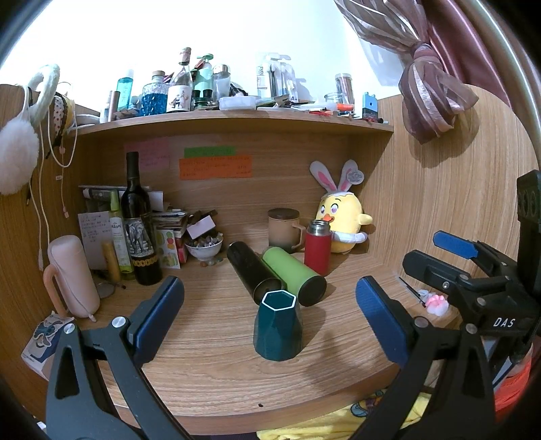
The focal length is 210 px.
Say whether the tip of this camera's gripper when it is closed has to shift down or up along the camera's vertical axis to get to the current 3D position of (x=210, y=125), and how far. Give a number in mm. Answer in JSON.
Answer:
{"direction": "up", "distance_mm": 240}

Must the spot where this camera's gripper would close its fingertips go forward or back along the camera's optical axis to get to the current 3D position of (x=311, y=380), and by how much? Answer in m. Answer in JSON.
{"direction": "forward", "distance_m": 0.078}

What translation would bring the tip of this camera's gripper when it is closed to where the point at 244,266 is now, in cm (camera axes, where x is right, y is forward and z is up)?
(-5.2, 28.5, -5.9)

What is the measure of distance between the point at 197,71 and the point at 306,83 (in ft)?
1.143

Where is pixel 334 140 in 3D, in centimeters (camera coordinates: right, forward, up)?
(20.9, 62.3, 25.9)

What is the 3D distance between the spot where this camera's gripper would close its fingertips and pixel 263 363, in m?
0.199

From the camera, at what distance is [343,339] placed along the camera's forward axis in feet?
0.907

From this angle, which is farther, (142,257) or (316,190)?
(316,190)

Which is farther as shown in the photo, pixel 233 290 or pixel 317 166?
pixel 317 166

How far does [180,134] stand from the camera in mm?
486

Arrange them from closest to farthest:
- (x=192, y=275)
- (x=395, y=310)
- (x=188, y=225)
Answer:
1. (x=395, y=310)
2. (x=192, y=275)
3. (x=188, y=225)

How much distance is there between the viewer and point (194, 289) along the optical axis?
41.3cm

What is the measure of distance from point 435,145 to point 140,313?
503 mm

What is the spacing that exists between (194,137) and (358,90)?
55.4cm

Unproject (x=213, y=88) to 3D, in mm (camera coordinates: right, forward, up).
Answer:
(-135, 407, 312)

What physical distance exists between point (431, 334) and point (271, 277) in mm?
325

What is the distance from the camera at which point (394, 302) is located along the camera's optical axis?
78mm

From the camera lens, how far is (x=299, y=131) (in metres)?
0.547

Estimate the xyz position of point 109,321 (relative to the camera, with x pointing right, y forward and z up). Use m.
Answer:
(-0.302, 0.267, -0.190)

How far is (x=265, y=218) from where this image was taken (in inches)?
25.27

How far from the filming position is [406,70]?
0.798 feet

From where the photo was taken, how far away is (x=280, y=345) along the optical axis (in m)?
0.238

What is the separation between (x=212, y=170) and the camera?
56.3cm

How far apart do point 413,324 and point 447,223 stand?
0.384m

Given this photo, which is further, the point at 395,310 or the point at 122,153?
the point at 122,153

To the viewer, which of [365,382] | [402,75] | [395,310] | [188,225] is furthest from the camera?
[188,225]

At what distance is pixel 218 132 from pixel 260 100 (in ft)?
0.640
